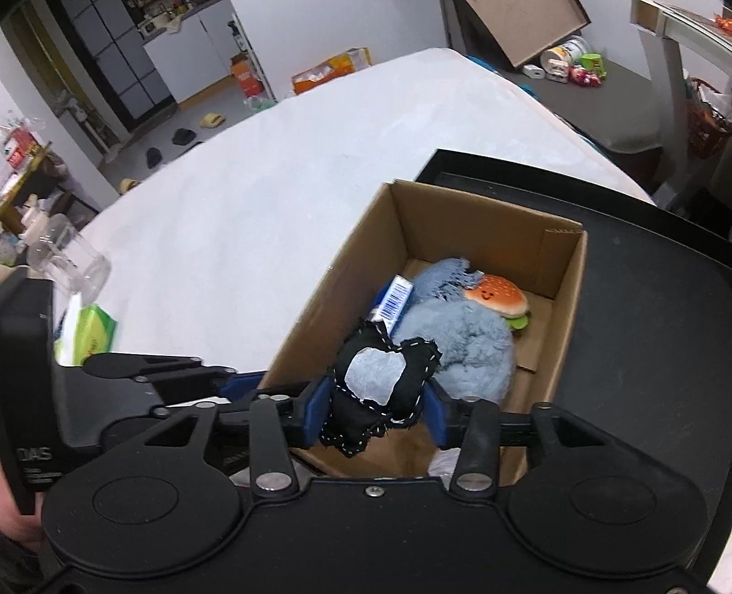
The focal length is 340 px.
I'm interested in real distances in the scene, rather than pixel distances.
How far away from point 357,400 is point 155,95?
134.09 inches

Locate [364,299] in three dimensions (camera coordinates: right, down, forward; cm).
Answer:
(-0.8, -0.3, 25.9)

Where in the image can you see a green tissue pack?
(89,336)

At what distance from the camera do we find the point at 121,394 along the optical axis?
0.439 ft

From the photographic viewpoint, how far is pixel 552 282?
24.0cm

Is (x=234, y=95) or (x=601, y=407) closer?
(x=601, y=407)

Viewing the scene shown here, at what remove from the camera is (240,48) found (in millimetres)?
1303

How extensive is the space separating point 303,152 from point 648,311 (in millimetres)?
488

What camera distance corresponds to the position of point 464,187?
0.35m

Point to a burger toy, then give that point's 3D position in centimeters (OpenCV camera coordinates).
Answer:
(501, 295), at (9.2, -0.6, 23.6)

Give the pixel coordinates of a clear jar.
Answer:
(69, 263)

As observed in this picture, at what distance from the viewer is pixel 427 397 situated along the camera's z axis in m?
0.12

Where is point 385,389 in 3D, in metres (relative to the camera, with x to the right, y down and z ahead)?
(0.004, 0.032, 0.124)

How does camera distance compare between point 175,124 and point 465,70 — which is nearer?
point 465,70

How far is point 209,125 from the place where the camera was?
1627 mm

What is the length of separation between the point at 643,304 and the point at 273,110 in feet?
2.27

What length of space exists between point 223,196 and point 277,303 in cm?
25.1

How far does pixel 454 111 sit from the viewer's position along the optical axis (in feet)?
1.44

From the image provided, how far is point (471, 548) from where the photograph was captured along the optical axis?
4.1 cm

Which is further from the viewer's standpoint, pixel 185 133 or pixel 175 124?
pixel 175 124
